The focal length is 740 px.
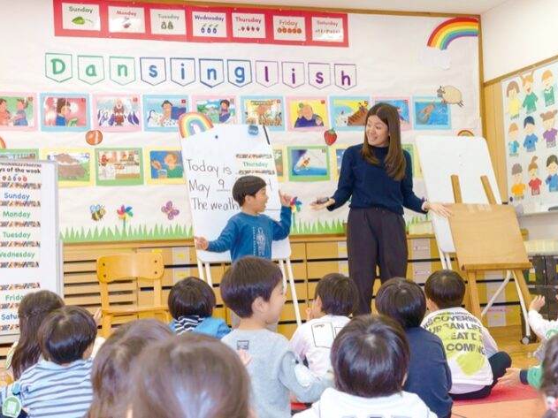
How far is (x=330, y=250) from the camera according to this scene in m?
5.98

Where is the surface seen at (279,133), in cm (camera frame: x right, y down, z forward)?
(1, -65, 630)

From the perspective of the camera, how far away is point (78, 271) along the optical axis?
5606 mm

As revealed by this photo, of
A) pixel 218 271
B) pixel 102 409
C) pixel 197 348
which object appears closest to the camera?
pixel 197 348

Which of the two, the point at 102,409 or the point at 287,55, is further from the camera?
the point at 287,55

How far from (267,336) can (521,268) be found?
11.1ft

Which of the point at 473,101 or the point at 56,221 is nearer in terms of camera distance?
the point at 56,221

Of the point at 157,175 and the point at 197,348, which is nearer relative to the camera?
the point at 197,348

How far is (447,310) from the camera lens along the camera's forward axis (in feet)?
10.7

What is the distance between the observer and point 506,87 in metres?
6.50

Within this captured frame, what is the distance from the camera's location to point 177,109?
19.9 feet

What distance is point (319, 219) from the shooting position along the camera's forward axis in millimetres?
6259

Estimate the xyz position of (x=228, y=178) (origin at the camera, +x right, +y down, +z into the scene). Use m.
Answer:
(-0.34, -0.21, 4.96)

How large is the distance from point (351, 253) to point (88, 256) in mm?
2316

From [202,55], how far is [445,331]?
3.69 metres

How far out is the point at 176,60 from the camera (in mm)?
6100

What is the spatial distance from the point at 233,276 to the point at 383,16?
4.67 m

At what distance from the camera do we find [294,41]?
21.0ft

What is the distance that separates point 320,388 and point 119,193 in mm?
3988

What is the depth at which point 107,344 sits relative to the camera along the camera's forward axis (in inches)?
56.4

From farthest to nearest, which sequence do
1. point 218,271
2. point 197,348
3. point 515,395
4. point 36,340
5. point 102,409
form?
point 218,271, point 515,395, point 36,340, point 102,409, point 197,348

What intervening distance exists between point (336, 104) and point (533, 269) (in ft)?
6.97

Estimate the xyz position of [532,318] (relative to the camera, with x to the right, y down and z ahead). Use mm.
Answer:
(1101, 476, 3216)
